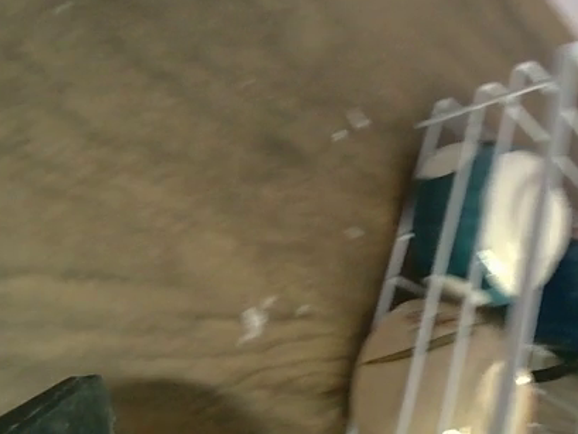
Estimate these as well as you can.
[INFO] additional distance the point at (527, 65) beyond the point at (190, 414) (inches): 7.6
[INFO] distance camera to the point at (229, 40) (inches): 11.3
[INFO] sensor-to-point at (19, 150) distance (inches): 9.0
[INFO] distance between the point at (19, 150) and the point at (190, 414) (inches): 5.6
